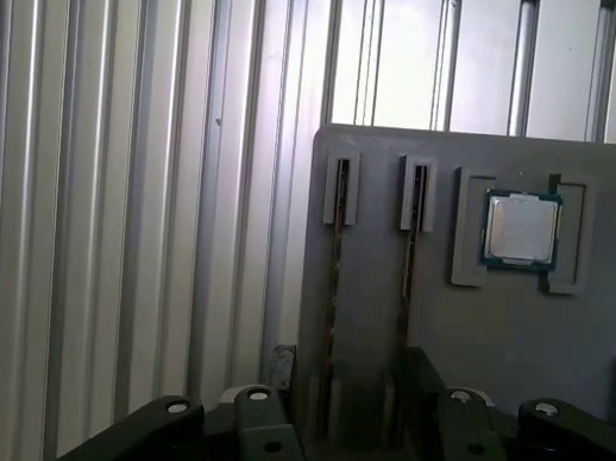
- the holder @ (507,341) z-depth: 0.24 meters
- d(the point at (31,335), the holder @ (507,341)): 0.26 meters
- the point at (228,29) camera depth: 0.24 meters
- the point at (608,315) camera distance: 0.23 meters
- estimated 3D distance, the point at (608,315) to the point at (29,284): 0.31 meters
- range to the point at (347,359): 0.24 meters
